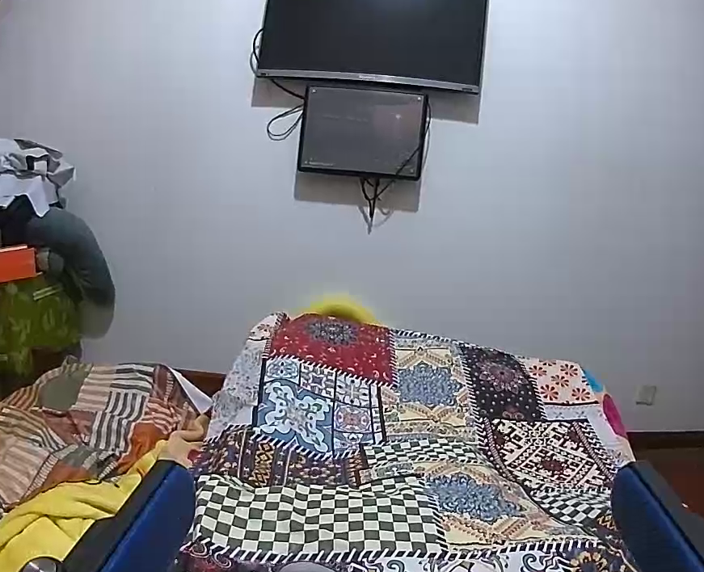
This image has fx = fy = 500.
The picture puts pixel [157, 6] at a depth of 5.1 feet.
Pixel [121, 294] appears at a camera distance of 5.7 feet.
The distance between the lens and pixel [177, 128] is 5.3 feet.
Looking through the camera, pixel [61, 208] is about 5.1 feet away.
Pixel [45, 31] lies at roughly 5.1 feet from the camera.
